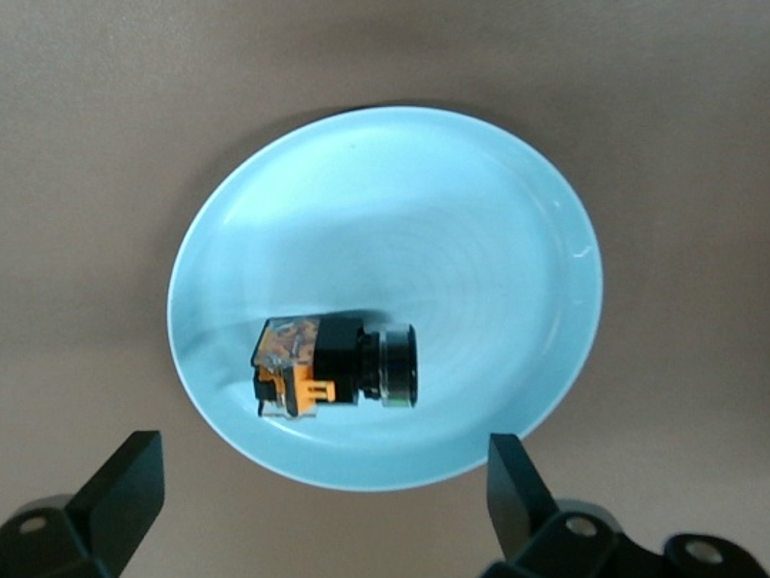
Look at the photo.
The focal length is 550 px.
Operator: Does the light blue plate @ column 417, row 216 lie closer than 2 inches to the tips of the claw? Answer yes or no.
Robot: no
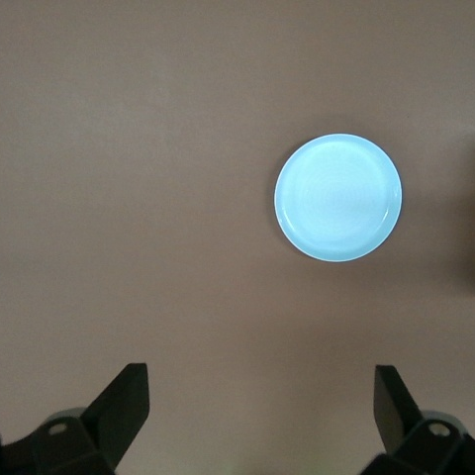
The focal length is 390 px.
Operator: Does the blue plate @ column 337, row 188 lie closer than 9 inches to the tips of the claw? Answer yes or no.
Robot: no
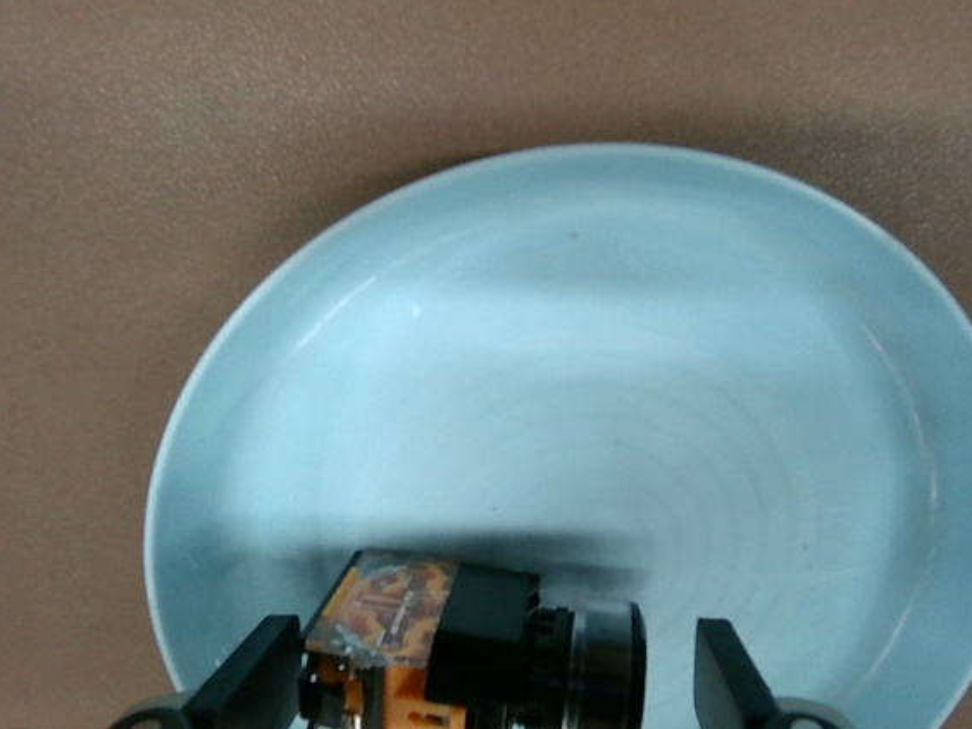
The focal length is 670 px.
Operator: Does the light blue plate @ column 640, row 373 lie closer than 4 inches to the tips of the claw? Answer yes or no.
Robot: yes
